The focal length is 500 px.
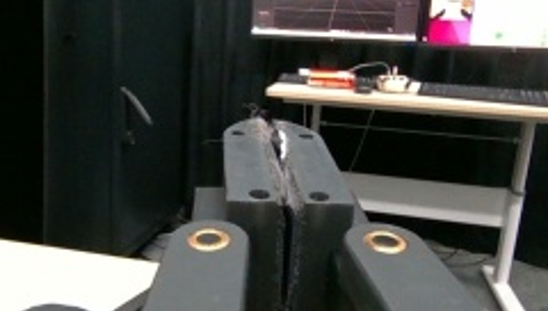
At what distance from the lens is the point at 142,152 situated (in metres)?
1.804

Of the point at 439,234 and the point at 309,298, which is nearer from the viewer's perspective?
the point at 309,298

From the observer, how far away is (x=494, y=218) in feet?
6.131

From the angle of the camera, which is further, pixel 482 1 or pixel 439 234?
pixel 439 234

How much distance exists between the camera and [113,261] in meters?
0.632

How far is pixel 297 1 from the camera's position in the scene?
1803 mm

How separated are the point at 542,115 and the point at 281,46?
40.28 inches

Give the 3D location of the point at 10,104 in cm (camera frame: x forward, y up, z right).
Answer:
(140.1, 15.2, -78.3)

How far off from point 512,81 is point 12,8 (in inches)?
68.38

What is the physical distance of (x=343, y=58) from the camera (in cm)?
198.7

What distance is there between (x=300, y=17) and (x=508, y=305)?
4.019 feet

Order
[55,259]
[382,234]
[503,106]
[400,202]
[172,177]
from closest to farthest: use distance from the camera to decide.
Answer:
[382,234] < [55,259] < [503,106] < [400,202] < [172,177]

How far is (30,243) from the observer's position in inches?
59.78

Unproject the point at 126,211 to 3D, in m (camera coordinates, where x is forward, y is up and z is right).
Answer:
(1.751, -0.202, -0.531)

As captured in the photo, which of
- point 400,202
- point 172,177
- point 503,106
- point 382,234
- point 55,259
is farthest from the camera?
point 172,177

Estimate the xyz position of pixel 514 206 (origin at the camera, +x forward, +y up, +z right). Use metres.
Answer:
(1.821, -0.179, 0.837)

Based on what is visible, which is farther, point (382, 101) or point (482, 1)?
point (482, 1)

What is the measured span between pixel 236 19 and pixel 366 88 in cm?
75.9

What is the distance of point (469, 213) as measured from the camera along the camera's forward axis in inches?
73.87

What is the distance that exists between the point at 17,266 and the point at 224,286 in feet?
2.091

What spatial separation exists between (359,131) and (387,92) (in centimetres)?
51.4

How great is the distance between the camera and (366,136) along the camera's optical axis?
2.076 m

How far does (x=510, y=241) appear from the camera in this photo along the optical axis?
72.52 inches
